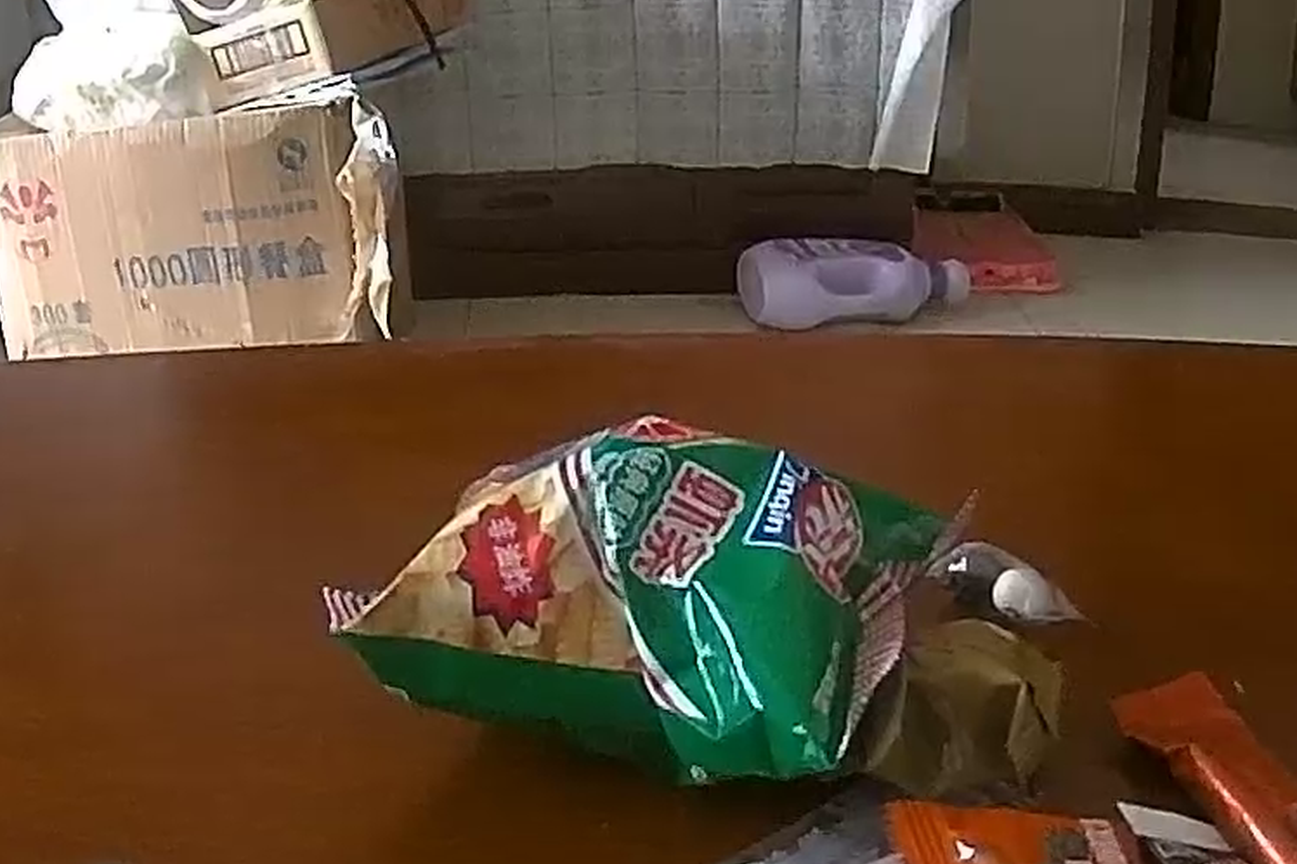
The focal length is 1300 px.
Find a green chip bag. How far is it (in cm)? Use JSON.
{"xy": [677, 597], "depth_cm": 28.3}
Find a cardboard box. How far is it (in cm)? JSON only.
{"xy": [262, 222], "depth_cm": 139.5}
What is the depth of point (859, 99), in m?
1.692
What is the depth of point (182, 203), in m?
1.389
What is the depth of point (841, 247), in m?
1.751
